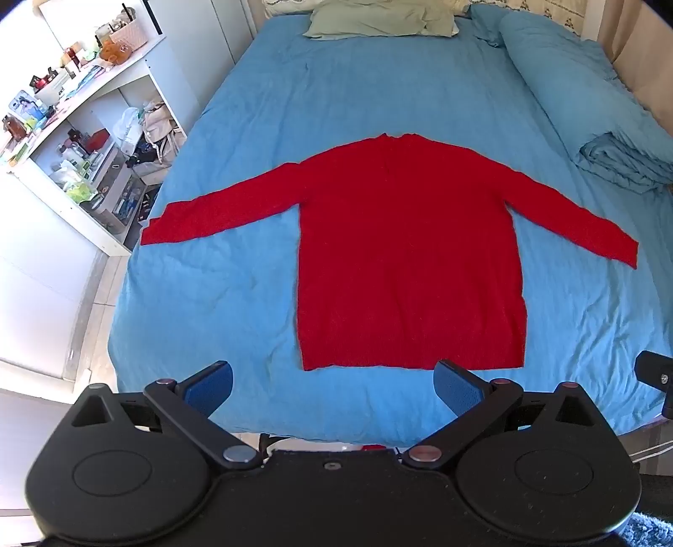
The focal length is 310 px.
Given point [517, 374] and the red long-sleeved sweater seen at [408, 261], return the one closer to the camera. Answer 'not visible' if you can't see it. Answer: point [517, 374]
